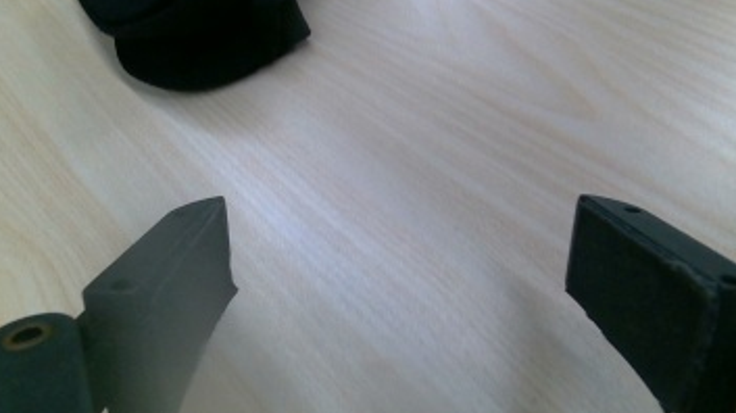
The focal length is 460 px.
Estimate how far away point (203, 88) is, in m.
0.16
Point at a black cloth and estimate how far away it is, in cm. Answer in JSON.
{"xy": [194, 7], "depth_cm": 14.1}
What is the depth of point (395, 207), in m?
0.13
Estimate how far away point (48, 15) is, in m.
0.19
